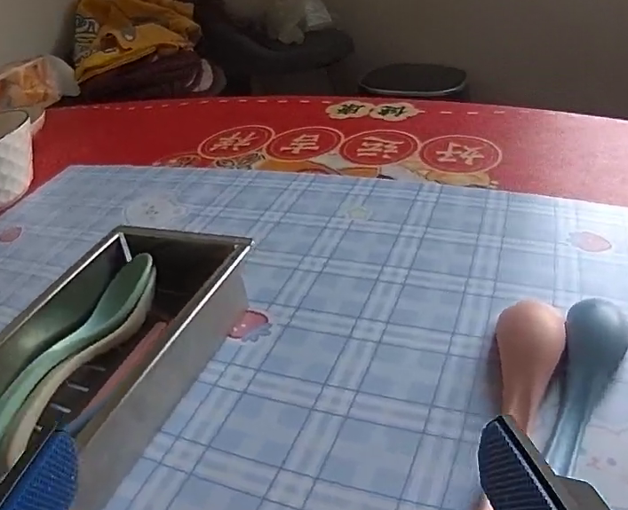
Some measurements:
> What's the camera depth reading for the blue plaid mat at x=372, y=409, in mm?
Approximately 233 mm.
> From the camera, how far is the spot at pixel x=424, y=251, in mm?
Approximately 334 mm.
> how far is the blue plaid mat at x=372, y=409 from the spot at pixel x=545, y=36 in real life
In mm, please.
Approximately 1129 mm.
> Compare the depth of the spot at pixel x=467, y=80 and the spot at pixel x=55, y=24; which is closer to the camera?
The spot at pixel x=55, y=24.
> Find the distance between the spot at pixel x=147, y=431 and the camera. In mm, please.
Approximately 224 mm.
> Can you tell if the spot at pixel x=545, y=36 is more than 2000 mm away from the camera? (yes/no)
No.
